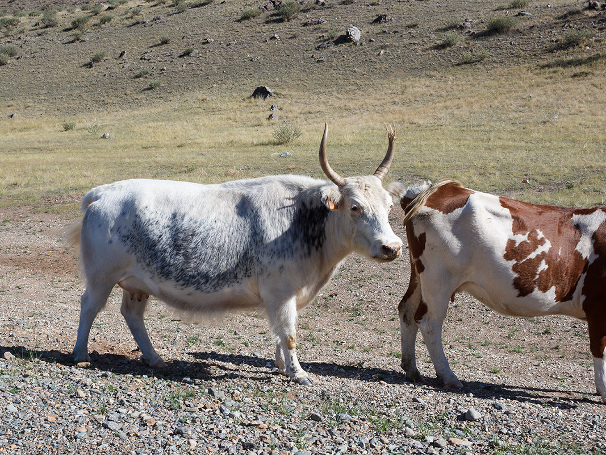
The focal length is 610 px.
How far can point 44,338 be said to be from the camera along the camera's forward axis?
718 cm

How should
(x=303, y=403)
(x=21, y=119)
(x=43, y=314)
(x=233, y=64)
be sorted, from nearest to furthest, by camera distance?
(x=303, y=403) < (x=43, y=314) < (x=21, y=119) < (x=233, y=64)

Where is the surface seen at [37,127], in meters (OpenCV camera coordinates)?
(-19.47, -7.36, 44.69)

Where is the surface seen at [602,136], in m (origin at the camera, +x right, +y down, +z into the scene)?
(13.58, -4.10, 27.95)

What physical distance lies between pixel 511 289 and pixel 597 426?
171 cm

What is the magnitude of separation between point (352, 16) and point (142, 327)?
61.6 metres

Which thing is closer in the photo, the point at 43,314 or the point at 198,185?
the point at 198,185

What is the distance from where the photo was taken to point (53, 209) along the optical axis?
17834 mm

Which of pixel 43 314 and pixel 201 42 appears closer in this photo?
pixel 43 314

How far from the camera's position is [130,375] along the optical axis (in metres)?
6.04

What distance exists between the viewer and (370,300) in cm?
1060

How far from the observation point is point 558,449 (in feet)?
16.2

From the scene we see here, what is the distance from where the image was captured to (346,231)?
646cm

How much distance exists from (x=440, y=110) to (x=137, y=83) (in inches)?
1177

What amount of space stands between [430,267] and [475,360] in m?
1.97

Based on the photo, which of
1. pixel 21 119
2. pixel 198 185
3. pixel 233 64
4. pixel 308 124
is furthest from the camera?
pixel 233 64

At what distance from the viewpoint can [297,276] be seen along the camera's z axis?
645cm

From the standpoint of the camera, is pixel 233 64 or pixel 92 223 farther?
pixel 233 64

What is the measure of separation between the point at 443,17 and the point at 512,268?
57846 mm

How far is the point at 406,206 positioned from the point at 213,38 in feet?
200

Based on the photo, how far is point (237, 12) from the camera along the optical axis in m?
70.0

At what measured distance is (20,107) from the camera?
52.3 m

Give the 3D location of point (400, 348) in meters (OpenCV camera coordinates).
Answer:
(1.35, 1.68, 8.51)
